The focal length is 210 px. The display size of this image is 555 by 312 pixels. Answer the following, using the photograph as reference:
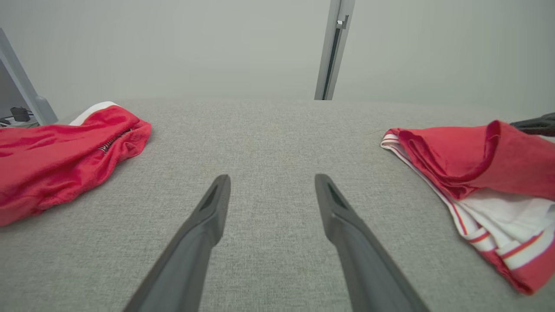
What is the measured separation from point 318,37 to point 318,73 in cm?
10.6

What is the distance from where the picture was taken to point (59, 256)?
15.2cm

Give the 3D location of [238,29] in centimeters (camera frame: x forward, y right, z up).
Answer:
(61.0, -11.7, 39.8)

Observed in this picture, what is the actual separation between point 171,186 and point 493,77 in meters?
1.06

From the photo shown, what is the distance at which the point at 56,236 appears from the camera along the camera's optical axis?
164mm

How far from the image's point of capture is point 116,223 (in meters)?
0.17

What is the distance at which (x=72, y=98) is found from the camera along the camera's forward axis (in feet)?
2.29

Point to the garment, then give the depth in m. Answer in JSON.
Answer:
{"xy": [459, 160], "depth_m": 0.220}

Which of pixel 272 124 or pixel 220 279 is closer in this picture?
pixel 220 279

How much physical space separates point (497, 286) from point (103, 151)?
384mm

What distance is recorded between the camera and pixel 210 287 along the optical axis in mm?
145

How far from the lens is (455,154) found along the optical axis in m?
0.23

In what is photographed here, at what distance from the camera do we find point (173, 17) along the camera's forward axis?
58.1 centimetres

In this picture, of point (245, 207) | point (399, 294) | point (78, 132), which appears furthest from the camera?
point (78, 132)

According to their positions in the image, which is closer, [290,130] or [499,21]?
[290,130]

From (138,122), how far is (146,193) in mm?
127

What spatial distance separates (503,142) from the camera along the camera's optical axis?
0.17 meters

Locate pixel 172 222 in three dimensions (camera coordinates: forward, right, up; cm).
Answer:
(17.9, -9.0, -4.8)
